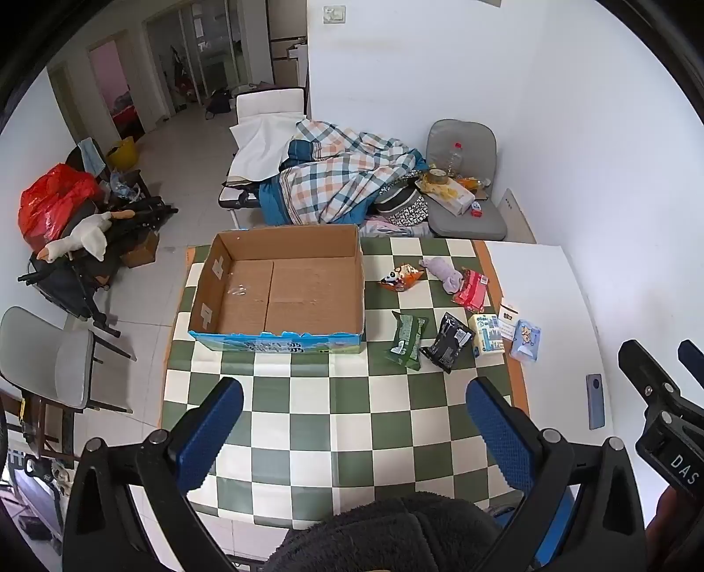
the camera and point (478, 233) more than 0.8 m apart?
Yes.
Is it more than 0.8 m from the camera to point (275, 431)?
No.
Ranking point (182, 328) and point (259, 500) by distance from the camera, which comes out farther?
Point (182, 328).
What's the camera's distance to point (264, 302)? Use m.
About 0.582 m.
what is distance of point (562, 344) to the camera
Use m.
About 0.553 m.
distance camera point (446, 384)
Use m.
About 0.512 m.
Point (478, 233) and point (264, 302): distance? Use m.
About 0.980 m.
